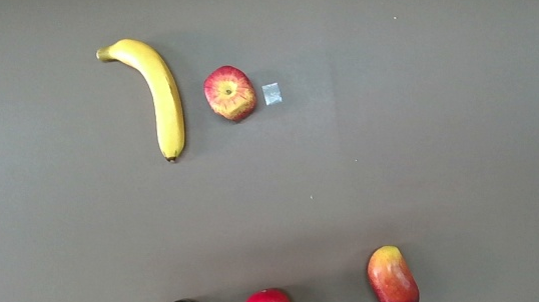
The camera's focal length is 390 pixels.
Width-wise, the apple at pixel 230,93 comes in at 6.3 centimeters.
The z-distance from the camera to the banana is 54.6 centimeters.
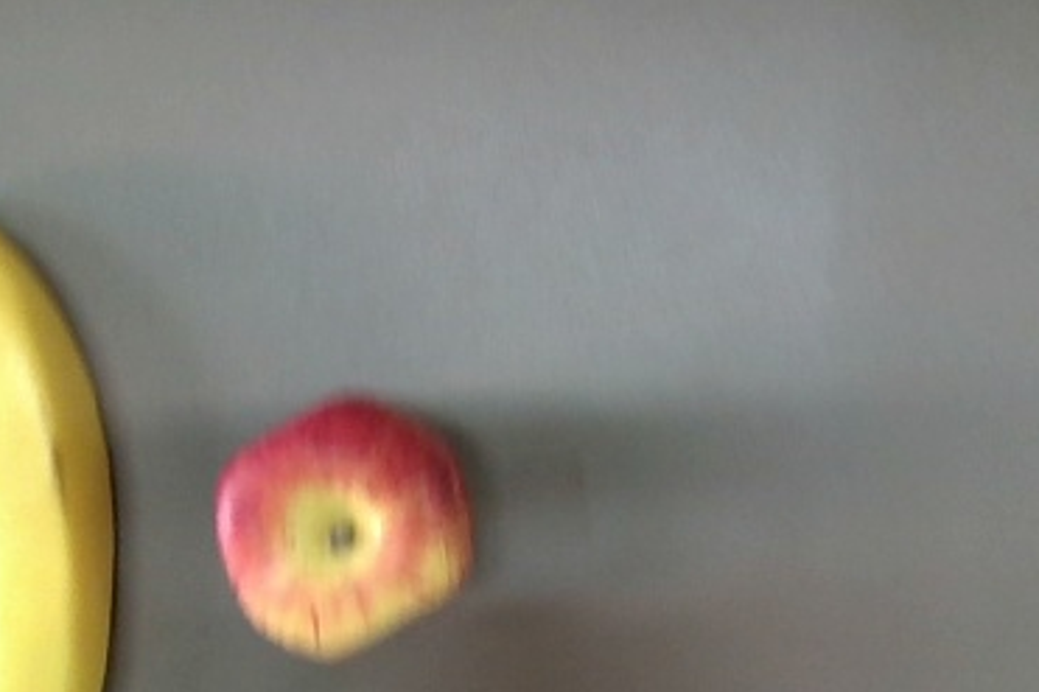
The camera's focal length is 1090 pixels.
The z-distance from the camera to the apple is 28.7 centimeters.
